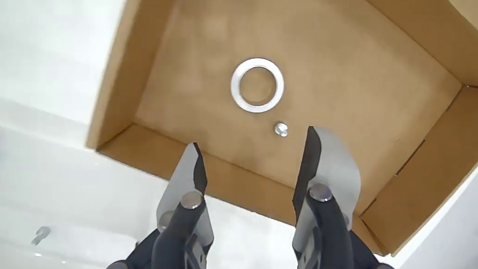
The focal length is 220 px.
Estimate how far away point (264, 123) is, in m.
0.24
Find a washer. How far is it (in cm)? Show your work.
Pixel: (253, 62)
Opposite edges: (257, 57), (257, 112)
Apparent span = 112 − 57 = 55 px
Actual span ≈ 5.3 cm
Depth = focal length × actual span ÷ apparent span = 220 × 5.3 ÷ 55 = 21.2 cm
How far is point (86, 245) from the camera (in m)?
0.27
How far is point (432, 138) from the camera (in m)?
0.26
